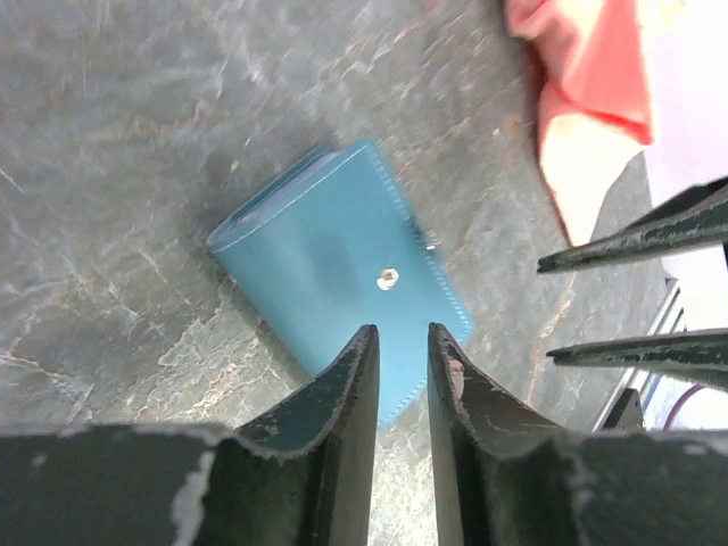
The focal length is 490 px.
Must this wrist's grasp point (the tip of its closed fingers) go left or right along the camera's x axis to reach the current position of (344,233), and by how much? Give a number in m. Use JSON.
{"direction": "left", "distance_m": 0.019}

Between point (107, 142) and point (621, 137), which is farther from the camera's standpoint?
point (621, 137)

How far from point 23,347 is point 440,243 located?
0.193 meters

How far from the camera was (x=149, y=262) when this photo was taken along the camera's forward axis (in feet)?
0.569

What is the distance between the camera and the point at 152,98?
175mm

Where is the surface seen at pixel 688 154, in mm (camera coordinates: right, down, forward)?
(359, -132, 512)

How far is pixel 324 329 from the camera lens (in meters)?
0.187

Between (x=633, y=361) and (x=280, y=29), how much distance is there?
185 mm

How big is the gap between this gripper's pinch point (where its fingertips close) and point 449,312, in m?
0.076

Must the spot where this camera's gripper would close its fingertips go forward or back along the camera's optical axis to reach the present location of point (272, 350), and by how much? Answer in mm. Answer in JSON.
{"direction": "forward", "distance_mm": 55}

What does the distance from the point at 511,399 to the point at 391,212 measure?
11.9cm

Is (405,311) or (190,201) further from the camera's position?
(405,311)

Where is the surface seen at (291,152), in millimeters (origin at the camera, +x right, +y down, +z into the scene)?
(-30, -51, 211)

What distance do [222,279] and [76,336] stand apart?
5.0cm

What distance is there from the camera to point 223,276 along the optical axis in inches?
7.52

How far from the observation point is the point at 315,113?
0.721 ft

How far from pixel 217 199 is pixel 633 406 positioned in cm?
44.1

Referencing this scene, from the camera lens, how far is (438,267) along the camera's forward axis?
0.700 ft

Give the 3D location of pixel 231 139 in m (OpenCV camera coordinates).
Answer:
(-0.050, -0.051, 0.194)

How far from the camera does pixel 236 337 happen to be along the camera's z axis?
19.4cm

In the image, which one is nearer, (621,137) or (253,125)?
(253,125)

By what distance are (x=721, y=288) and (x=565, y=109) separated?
1.337 ft

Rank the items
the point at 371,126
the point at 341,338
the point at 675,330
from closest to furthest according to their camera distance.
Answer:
the point at 341,338, the point at 371,126, the point at 675,330

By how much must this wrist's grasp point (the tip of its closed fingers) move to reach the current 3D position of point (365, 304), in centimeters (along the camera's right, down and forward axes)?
(-1.1, -0.7, 4.6)

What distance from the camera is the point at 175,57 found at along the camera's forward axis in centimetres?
18.0

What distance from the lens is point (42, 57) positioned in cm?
15.4

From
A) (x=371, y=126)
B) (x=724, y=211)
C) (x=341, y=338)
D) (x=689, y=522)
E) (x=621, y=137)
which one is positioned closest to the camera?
(x=689, y=522)
